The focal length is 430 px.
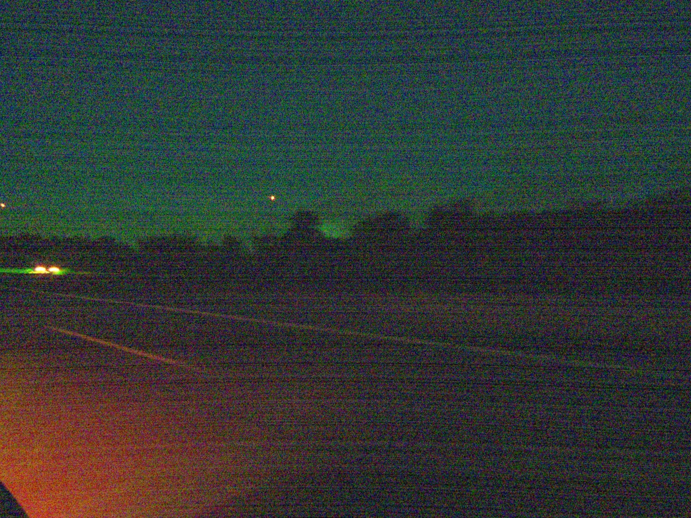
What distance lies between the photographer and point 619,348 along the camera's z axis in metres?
7.49

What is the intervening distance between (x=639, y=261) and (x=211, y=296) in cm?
2608

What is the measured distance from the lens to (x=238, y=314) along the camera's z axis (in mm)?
12374

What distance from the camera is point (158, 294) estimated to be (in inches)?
711

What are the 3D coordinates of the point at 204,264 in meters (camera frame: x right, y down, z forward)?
(-18.34, 0.76, 54.82)

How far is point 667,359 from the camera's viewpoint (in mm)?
6576

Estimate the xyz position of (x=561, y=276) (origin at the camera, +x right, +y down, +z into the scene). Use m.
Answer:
(14.15, 1.11, 29.24)

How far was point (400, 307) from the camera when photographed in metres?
10.7

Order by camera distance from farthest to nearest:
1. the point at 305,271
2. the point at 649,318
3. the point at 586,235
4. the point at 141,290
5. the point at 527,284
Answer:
the point at 586,235 > the point at 305,271 > the point at 527,284 > the point at 141,290 > the point at 649,318

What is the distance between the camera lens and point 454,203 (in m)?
78.9

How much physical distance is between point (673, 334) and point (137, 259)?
6866 cm

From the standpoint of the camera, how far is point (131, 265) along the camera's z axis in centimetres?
6521

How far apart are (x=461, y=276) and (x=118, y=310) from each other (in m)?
26.0

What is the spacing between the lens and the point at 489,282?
102 ft

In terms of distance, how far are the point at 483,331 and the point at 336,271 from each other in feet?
105

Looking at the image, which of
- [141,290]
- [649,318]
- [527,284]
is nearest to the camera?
[649,318]

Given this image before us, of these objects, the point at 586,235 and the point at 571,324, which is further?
the point at 586,235

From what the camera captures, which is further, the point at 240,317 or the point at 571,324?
the point at 240,317

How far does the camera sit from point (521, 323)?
8.81 meters

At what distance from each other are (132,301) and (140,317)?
5.54m

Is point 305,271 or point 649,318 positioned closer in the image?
point 649,318

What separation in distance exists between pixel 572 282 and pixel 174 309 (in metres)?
25.6

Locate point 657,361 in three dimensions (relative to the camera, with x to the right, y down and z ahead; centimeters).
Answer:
(444, 142, 642)
